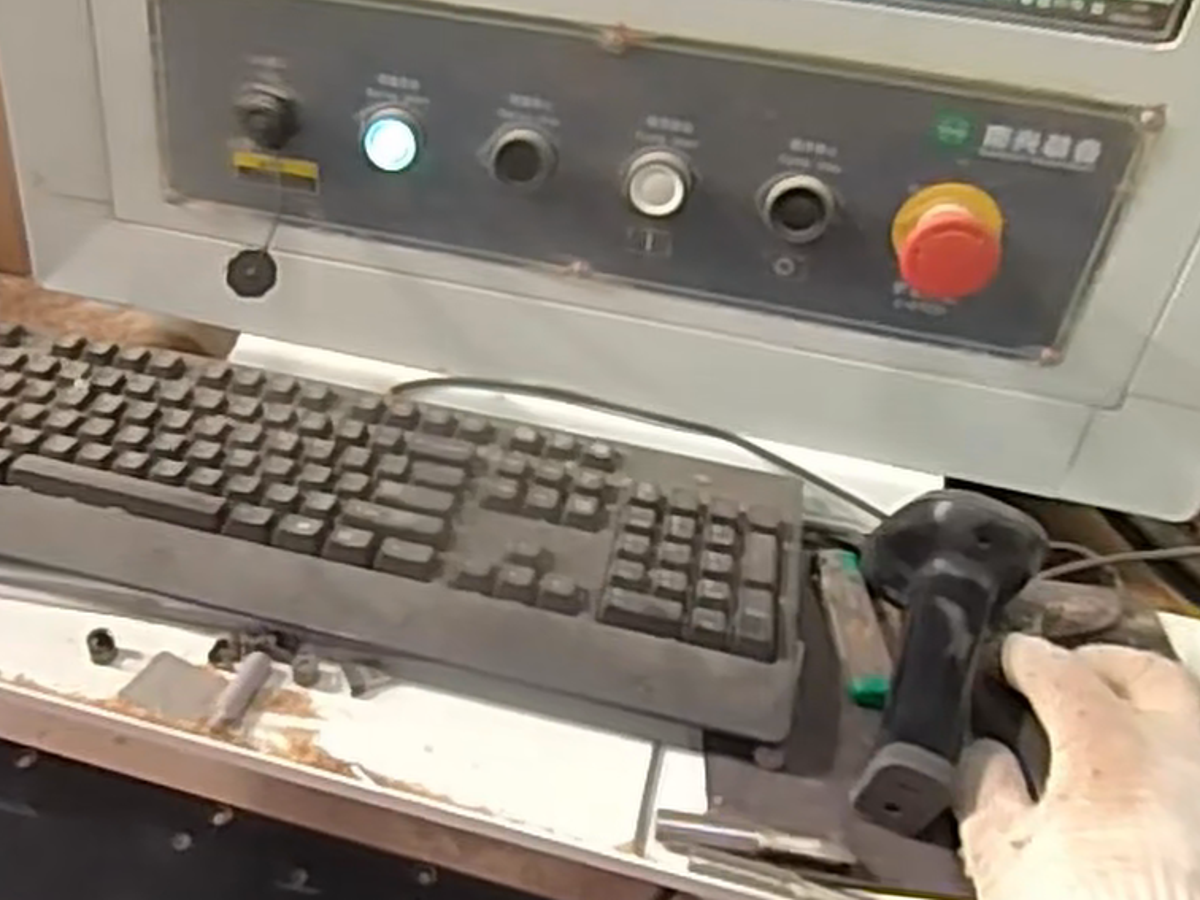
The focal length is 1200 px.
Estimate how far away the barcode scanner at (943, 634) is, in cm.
49.5
